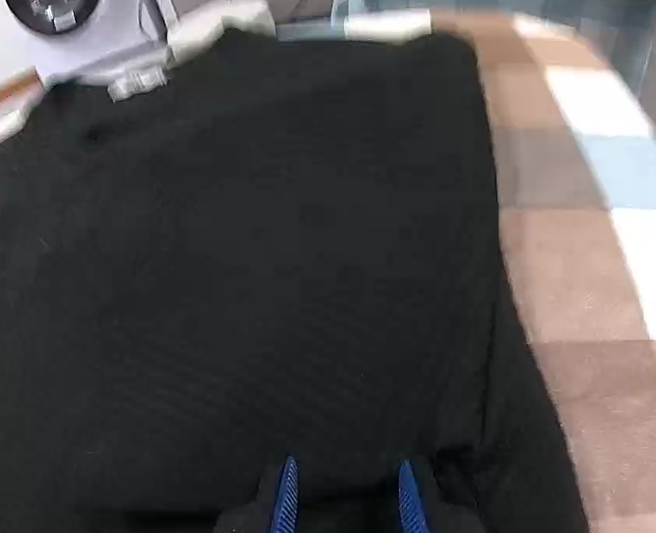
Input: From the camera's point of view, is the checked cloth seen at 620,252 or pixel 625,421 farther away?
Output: Looks like the checked cloth seen at 620,252.
